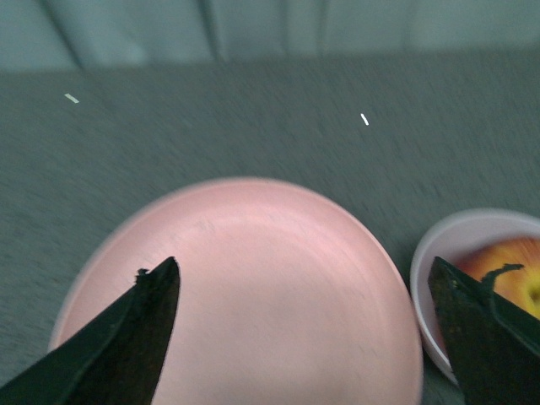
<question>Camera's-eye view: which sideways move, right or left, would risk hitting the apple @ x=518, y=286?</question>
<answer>right</answer>
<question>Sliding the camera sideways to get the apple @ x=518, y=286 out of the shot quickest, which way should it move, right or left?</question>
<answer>left</answer>
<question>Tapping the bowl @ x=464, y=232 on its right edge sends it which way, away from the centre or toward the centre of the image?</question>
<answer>toward the centre</answer>
